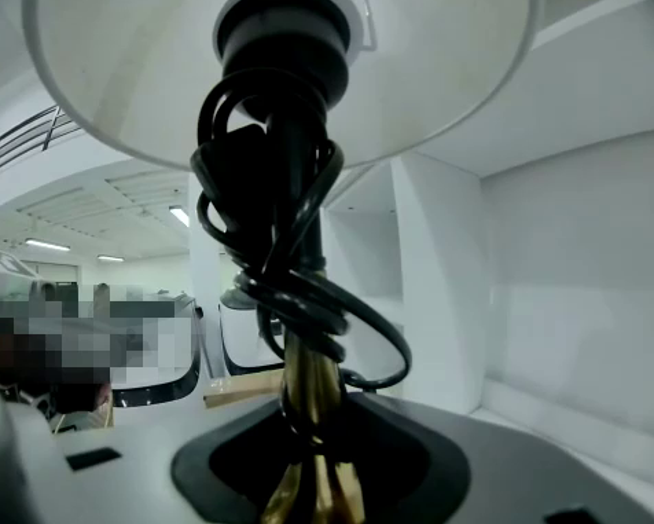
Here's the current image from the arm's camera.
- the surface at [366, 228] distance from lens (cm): 55
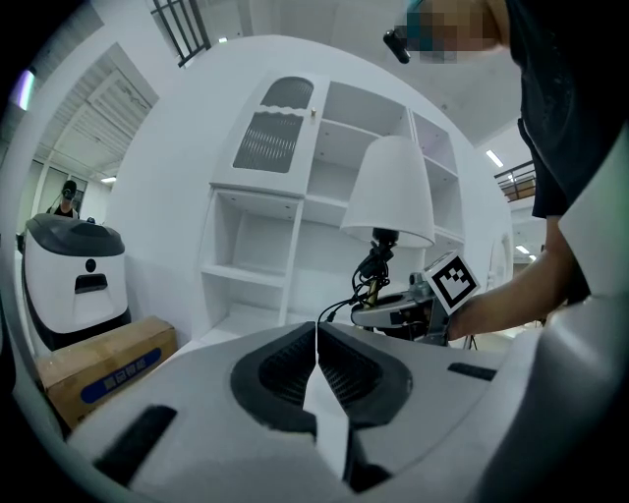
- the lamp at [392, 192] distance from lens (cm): 16
